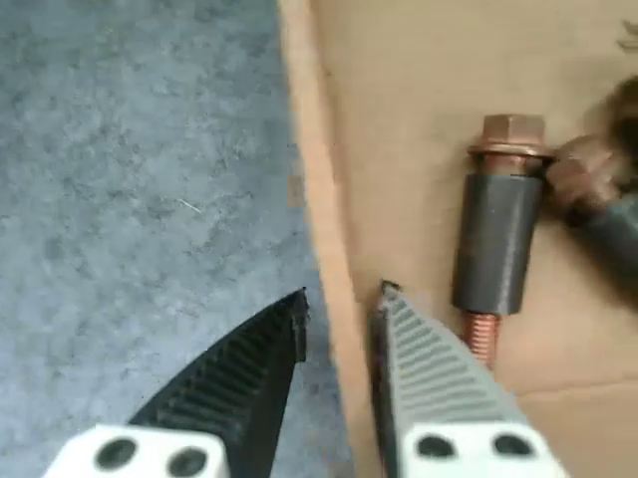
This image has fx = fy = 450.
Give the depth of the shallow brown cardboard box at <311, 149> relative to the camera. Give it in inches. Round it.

Around 3 inches.

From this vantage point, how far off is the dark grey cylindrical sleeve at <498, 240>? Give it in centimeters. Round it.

Around 12 centimeters.

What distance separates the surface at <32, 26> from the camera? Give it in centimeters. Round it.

Around 13 centimeters.

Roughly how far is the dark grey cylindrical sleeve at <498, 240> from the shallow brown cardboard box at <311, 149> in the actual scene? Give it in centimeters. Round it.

Around 6 centimeters.

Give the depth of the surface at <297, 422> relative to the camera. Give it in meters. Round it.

Around 0.14 meters.

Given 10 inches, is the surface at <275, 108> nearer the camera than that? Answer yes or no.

Yes.

